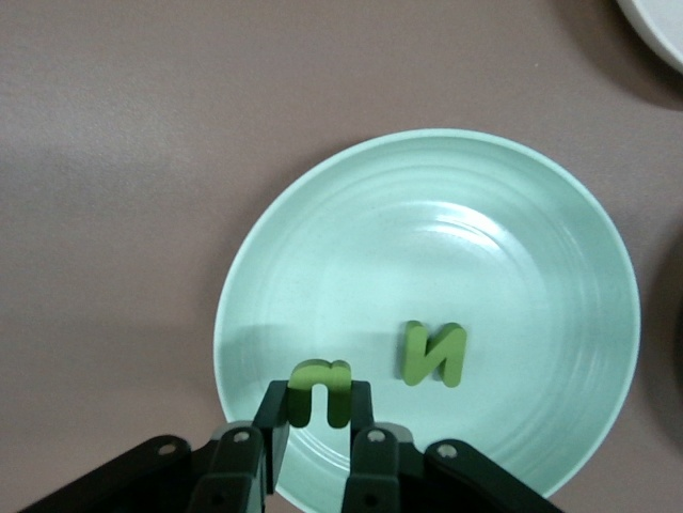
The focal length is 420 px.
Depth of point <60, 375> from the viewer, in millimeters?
Point <60, 375> sits about 206 mm away.

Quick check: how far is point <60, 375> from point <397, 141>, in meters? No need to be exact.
The distance is about 0.20 m.

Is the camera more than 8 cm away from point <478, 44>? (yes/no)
yes

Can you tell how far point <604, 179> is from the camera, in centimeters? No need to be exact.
The camera is 21 cm from point <604, 179>.

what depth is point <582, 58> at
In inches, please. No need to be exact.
It's about 8 in away.

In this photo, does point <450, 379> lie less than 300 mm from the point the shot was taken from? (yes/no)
yes

